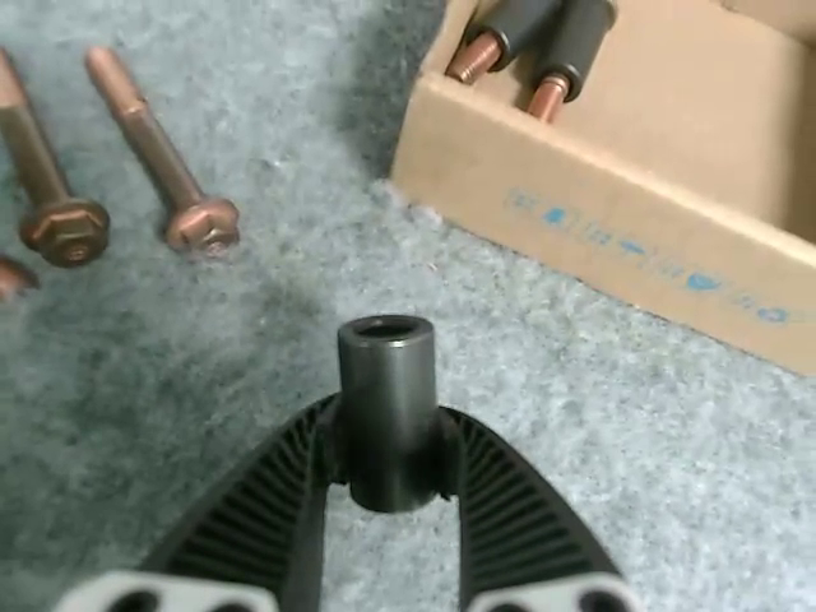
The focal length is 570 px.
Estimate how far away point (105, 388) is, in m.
0.143
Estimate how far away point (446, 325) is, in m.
0.167
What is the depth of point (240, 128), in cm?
17.6
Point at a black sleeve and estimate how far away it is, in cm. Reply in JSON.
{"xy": [386, 362], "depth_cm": 10.8}
